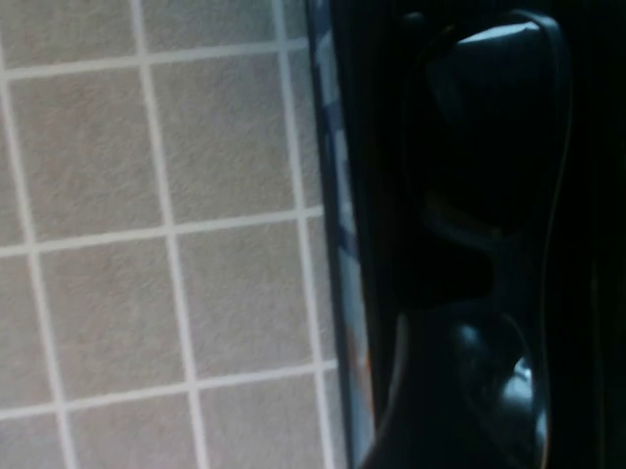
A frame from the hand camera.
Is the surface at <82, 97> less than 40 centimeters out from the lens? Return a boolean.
true

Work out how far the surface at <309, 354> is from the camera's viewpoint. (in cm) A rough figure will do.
19 centimeters

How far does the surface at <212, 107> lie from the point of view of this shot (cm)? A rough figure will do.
18 centimeters

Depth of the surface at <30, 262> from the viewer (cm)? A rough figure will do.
18 centimeters

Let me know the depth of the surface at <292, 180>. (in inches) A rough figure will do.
7 inches

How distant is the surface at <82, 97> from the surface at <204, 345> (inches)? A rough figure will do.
3 inches

